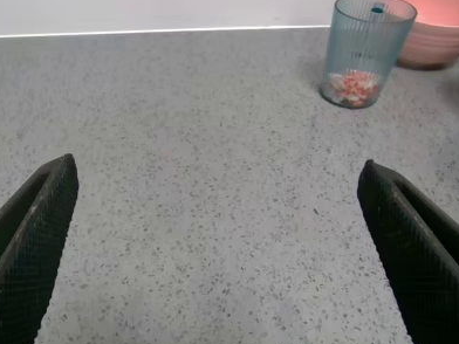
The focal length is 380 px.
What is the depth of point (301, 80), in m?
0.514
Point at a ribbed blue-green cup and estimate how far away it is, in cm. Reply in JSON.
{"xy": [367, 39], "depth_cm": 39.6}
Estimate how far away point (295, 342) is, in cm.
26.4
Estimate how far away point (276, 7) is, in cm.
61.3
